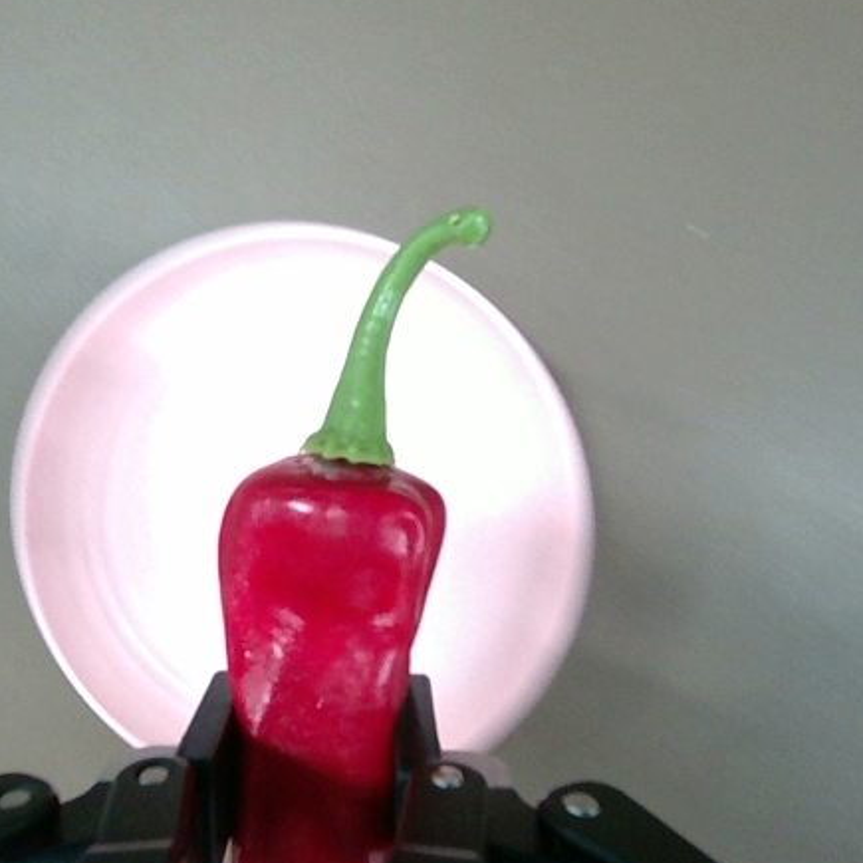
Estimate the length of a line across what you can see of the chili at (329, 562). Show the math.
Actual span ≈ 3.6 cm
Edge pixels: (219, 547), (432, 577)
Apparent span = √((432 − 219)² + (577 − 547)²) = 215 px
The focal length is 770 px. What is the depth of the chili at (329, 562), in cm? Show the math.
Depth = focal length × actual span / apparent span = 770 × 3.6 / 215 = 12.9 cm
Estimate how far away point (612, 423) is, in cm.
27.3
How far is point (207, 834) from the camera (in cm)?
12.5
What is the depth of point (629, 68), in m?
0.267
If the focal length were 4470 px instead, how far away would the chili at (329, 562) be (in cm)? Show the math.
Depth = focal length × actual span / apparent span = 4470 × 3.6 / 215 = 74.8 cm
